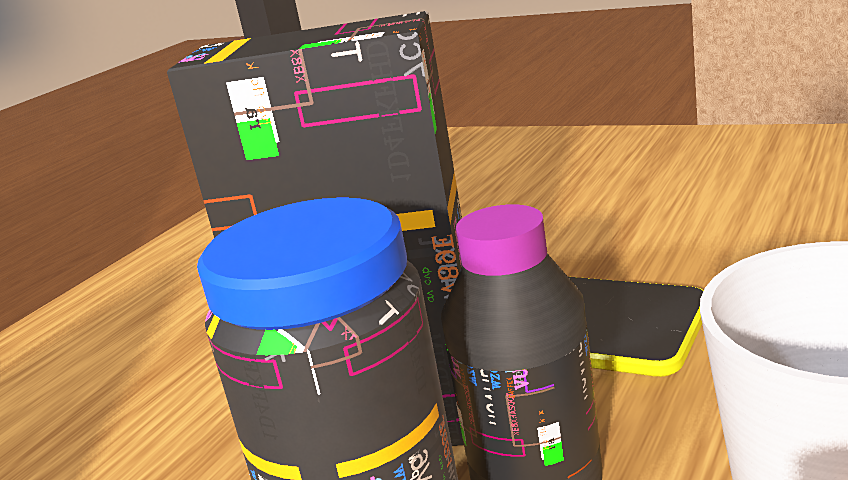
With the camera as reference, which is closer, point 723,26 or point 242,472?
point 242,472

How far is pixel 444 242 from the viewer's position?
1.107 ft

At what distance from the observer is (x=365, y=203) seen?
26.9 cm

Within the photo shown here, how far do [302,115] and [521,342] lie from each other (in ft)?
0.366

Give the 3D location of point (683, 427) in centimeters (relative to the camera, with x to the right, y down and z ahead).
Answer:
(10.4, 7.5, 36.3)

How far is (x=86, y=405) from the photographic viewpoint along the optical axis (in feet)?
1.506

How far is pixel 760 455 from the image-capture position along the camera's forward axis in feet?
0.783

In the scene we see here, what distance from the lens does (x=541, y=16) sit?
15.342ft

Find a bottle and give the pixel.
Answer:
(519, 354)

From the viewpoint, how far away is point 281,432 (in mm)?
247

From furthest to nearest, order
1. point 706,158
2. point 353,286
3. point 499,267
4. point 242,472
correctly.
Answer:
point 706,158
point 242,472
point 499,267
point 353,286

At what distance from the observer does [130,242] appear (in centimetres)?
262.1

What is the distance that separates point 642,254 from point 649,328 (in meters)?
0.097

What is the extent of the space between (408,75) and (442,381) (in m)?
0.126

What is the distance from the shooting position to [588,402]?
0.322 metres

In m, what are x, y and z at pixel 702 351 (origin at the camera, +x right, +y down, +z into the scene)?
(0.127, 0.051, 0.410)

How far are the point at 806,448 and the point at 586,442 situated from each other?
0.109 metres

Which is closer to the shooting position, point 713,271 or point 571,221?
point 713,271
